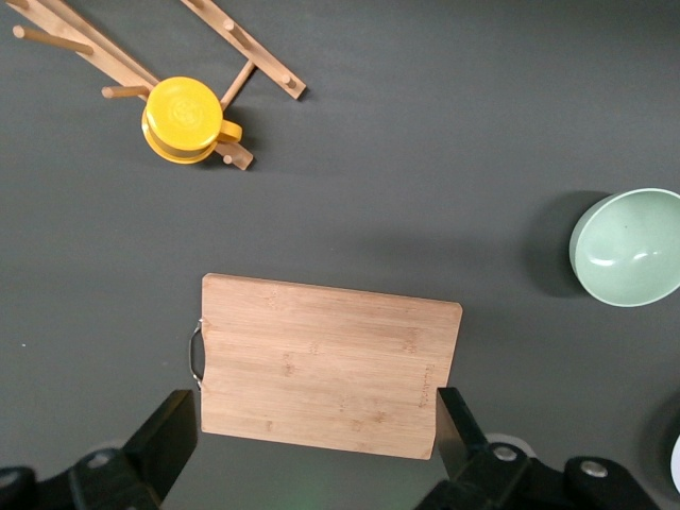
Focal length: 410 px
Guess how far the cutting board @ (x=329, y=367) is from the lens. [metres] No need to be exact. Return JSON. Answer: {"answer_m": 0.55}
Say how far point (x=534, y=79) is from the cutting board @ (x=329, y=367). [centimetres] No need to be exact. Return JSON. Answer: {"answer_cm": 42}
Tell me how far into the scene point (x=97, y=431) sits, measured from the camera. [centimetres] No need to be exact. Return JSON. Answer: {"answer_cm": 61}
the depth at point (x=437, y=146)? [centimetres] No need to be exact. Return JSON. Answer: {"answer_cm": 48}
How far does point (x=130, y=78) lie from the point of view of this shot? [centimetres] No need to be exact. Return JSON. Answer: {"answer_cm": 42}
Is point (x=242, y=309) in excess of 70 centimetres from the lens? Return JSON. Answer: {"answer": false}
